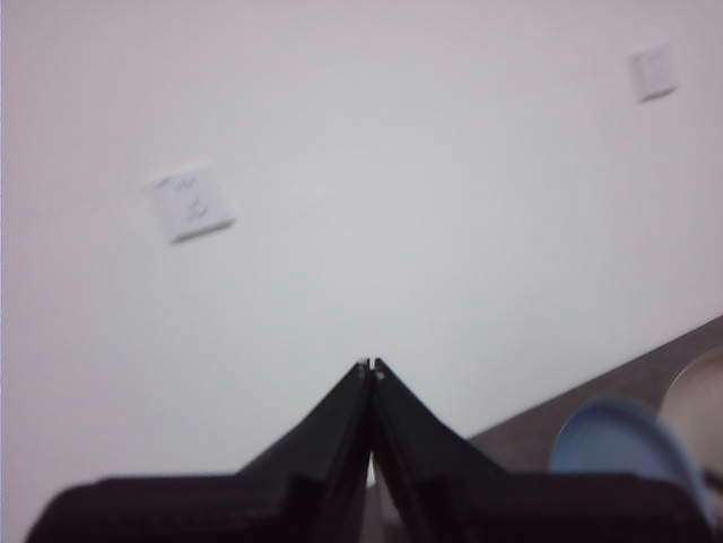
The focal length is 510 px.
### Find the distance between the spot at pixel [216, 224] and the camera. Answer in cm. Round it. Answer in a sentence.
The spot at pixel [216, 224] sits about 78 centimeters away.

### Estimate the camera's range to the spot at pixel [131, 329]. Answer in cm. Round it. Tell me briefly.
Approximately 75 centimeters.

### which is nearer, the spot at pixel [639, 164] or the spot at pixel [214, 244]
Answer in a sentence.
The spot at pixel [214, 244] is closer.

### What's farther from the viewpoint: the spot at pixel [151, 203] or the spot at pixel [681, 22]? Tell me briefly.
Probably the spot at pixel [681, 22].

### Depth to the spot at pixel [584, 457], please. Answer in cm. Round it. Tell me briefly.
Roughly 56 centimeters.

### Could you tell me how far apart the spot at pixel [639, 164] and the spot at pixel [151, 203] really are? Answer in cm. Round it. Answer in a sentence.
It comes to 84 centimeters.

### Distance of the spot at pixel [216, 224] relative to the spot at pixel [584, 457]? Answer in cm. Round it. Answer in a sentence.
It comes to 58 centimeters.

